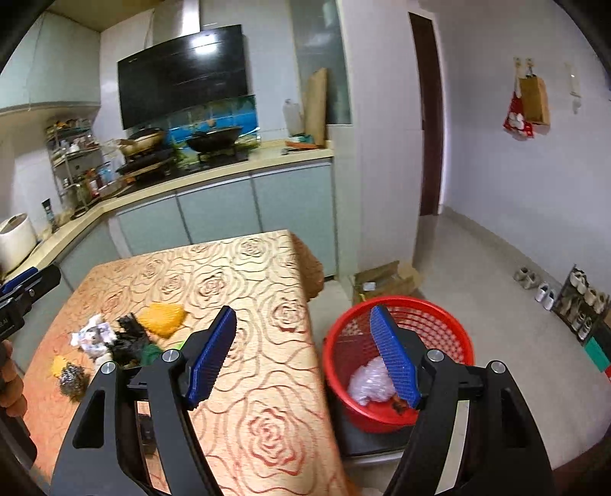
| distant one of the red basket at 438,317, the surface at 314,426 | the red basket at 438,317 |
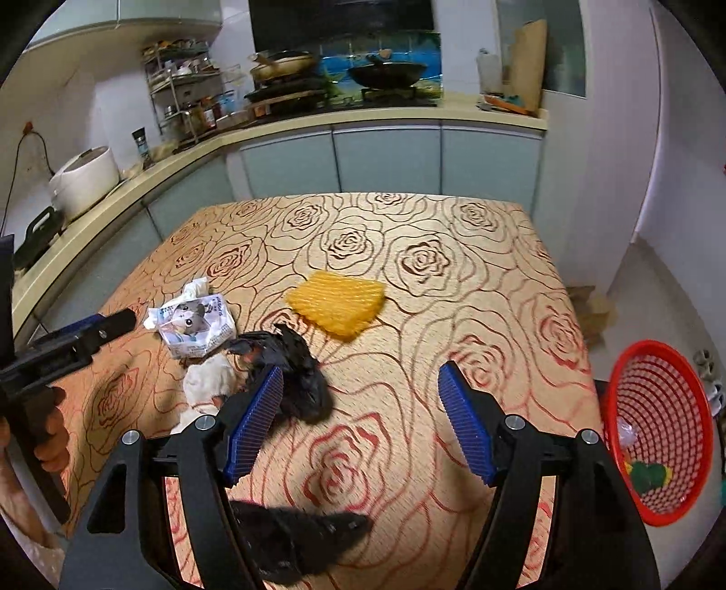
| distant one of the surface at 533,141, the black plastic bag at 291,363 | the surface at 533,141 |
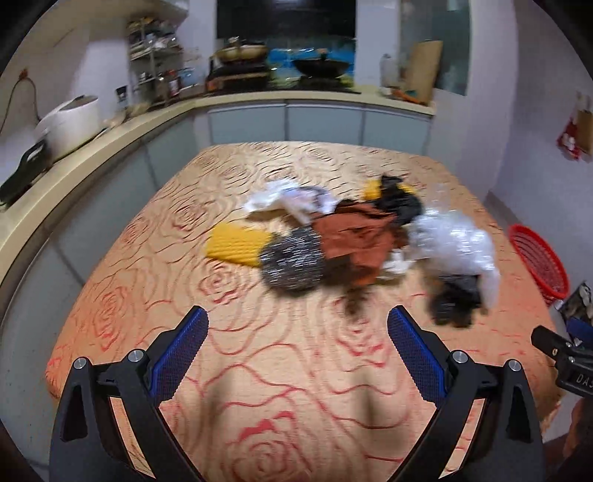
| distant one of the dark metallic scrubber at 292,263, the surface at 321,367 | the dark metallic scrubber at 292,263 |
